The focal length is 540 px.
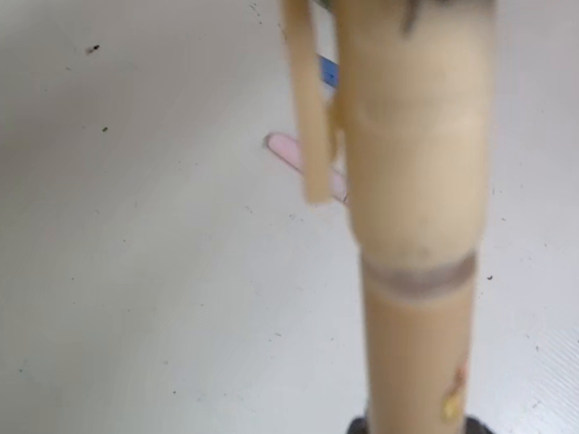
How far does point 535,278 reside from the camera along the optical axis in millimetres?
327

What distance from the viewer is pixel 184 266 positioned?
0.315 m

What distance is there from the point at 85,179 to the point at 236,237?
87mm

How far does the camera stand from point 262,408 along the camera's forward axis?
0.944ft

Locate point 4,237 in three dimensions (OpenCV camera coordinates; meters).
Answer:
(-0.137, 0.006, 0.315)

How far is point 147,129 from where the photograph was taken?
0.349m

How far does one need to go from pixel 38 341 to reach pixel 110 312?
0.031 meters

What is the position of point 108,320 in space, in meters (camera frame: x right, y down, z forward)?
(-0.083, 0.044, 0.301)

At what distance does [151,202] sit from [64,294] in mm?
58

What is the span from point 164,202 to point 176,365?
8.4cm

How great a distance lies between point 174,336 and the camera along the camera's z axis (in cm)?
29.9

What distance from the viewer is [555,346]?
1.015ft

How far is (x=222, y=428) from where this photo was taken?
0.284 metres

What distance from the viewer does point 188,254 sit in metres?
0.318
